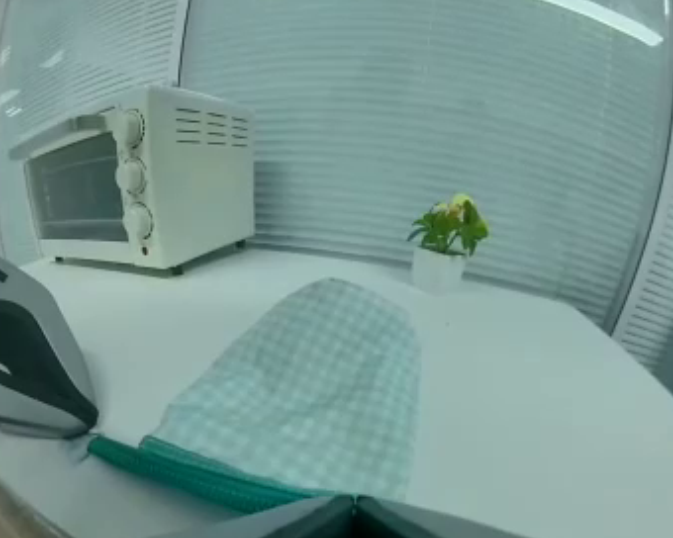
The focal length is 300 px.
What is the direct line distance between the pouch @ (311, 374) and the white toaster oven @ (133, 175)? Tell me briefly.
Just about 363 mm.
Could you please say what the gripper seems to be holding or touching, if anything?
It appears to be at the green zipper-like edge of the checked fabric item, though whether it is gripping it is hard to tell.
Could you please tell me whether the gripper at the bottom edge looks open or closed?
The gripper appears closed, with its dark tips together.
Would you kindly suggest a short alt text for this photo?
Robot gripper near checked fabric on a white table
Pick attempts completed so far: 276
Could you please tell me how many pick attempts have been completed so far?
So far, 276 pick attempts have been completed.
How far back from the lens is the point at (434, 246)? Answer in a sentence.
The point at (434, 246) sits about 455 mm away.
